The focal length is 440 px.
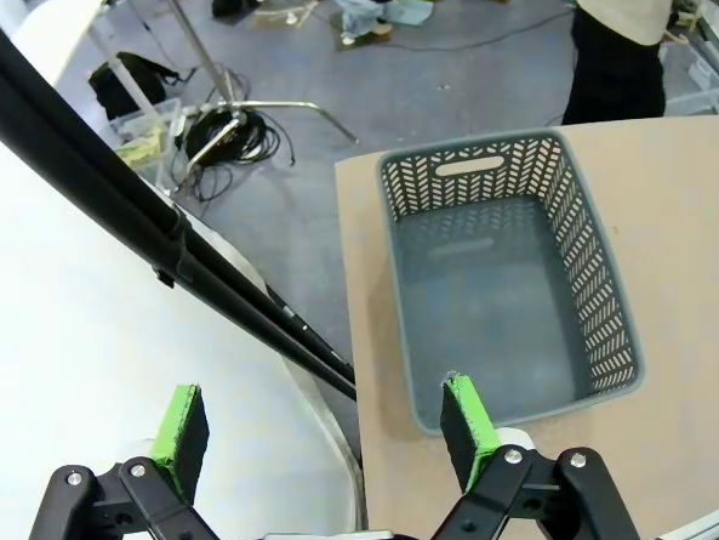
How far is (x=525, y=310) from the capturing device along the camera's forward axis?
0.505 meters

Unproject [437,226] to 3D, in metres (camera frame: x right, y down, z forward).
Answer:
(0.101, -0.057, 0.567)

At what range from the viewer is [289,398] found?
1161mm

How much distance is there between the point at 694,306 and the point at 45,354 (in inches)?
30.76

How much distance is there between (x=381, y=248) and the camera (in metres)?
0.571

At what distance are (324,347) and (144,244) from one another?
1.602ft

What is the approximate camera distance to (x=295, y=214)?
5.457 feet

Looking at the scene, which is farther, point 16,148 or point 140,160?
point 140,160

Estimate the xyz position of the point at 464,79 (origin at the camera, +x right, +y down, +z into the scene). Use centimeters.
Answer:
(47.4, -84.8, 181.0)

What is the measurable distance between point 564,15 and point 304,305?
2039 millimetres

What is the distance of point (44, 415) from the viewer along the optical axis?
0.333 meters

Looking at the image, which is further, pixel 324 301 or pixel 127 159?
pixel 127 159

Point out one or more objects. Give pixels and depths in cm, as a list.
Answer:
- black tripod leg [144, 216]: 29.1 cm

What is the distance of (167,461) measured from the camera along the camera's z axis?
0.310 ft

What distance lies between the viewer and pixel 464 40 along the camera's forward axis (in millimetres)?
1919

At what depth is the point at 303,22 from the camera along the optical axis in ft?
7.156

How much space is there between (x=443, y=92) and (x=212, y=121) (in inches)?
42.16

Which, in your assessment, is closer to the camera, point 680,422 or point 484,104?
point 680,422
